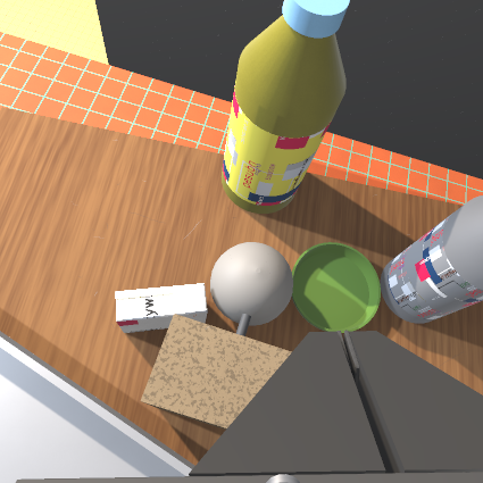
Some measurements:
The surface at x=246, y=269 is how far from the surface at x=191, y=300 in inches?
1.6 inches
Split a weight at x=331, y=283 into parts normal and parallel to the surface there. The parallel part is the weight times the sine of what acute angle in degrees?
0 deg
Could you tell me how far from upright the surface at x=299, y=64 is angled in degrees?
29 deg
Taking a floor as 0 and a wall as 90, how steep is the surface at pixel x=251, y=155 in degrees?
90 deg
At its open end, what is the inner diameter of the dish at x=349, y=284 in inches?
2.6 inches
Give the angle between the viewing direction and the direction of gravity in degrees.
23 deg
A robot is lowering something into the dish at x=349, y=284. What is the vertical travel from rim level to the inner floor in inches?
0.4 inches
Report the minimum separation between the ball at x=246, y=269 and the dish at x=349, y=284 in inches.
0.2 inches
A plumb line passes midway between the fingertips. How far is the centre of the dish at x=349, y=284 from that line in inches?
4.0 inches
